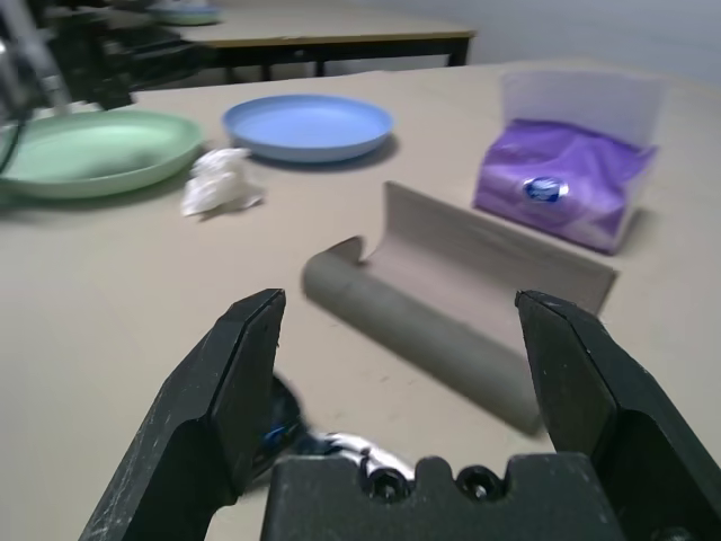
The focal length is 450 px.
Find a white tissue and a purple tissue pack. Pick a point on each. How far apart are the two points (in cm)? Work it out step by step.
White tissue: at (223, 183), depth ≈ 34.3 cm
Purple tissue pack: at (564, 171), depth ≈ 33.1 cm
Gap in the image plane ≈ 25.9 cm
Depth gap = 34.3 - 33.1 = 1.2 cm
Distance = sqrt(gap in the image plane^2 + depth gap^2) = sqrt(25.9^2 + 1.2^2) = 25.9 cm
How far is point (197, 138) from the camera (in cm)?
44.0
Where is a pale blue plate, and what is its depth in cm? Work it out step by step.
Position in the image: (301, 129)
Edge pixels: (227, 129), (391, 129)
Apparent size = 391 - 227 = 164 px
Real size ≈ 17.7 cm
Distance from the camera = focal length * real size / apparent size = 450 * 17.7 / 164 = 48.6 cm
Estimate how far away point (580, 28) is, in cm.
151.5
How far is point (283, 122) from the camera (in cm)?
52.5
